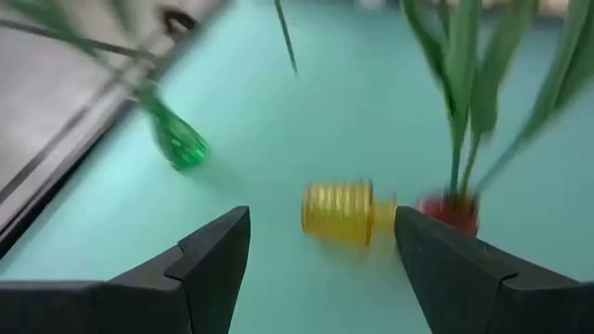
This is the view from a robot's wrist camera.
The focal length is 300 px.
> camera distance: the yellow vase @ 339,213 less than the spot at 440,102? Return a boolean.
True
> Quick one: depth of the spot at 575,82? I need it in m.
0.164 meters
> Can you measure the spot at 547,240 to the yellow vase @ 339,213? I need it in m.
0.258 meters
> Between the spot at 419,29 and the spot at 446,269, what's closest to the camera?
The spot at 446,269
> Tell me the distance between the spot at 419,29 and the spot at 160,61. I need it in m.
0.532 meters
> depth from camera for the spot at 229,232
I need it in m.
0.081 meters
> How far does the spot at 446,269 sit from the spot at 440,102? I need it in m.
0.449 meters
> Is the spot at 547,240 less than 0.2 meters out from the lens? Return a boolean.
False
